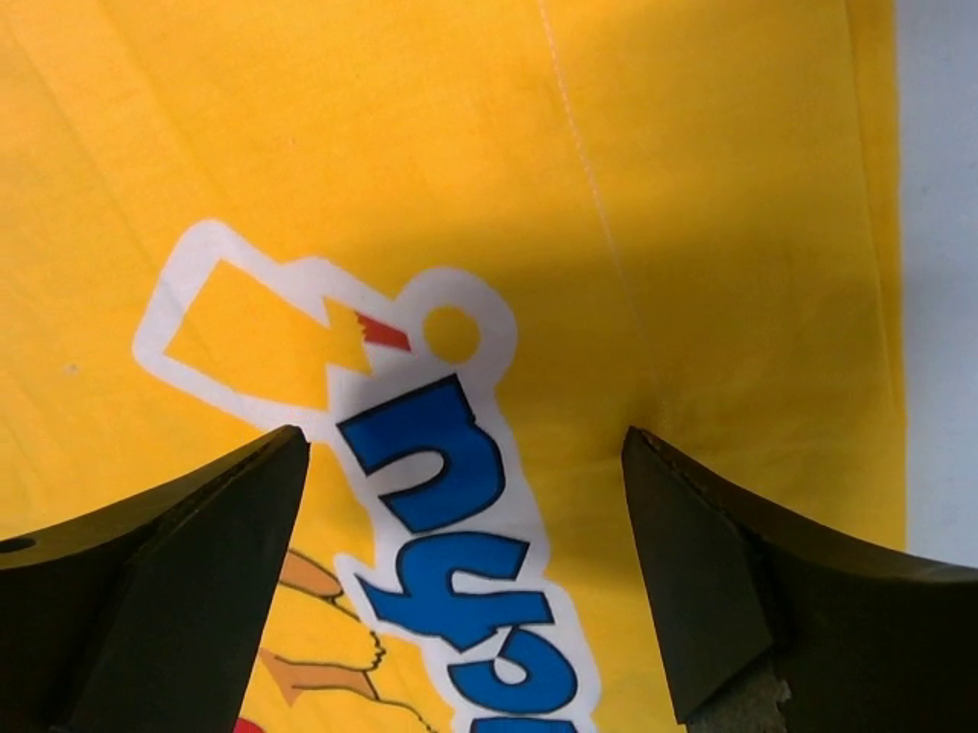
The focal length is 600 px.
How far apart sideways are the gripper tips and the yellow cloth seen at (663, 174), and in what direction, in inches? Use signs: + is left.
-1.6
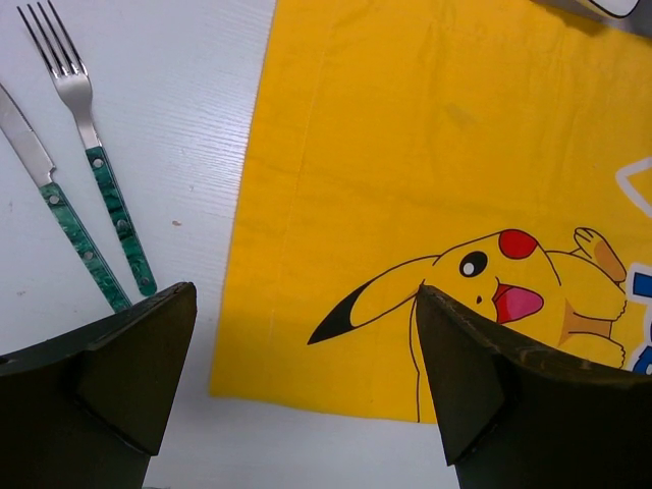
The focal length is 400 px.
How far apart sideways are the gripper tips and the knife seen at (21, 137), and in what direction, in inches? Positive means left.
8.2
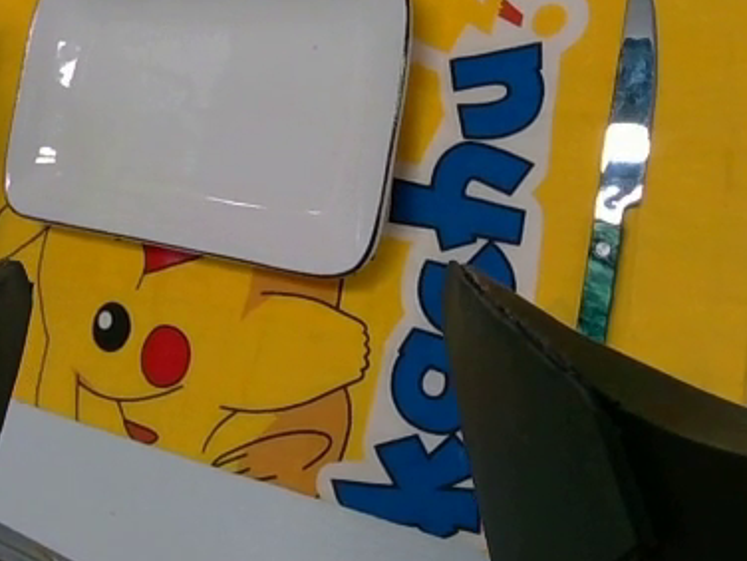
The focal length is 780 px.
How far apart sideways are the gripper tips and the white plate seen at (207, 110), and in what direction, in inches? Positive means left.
1.1
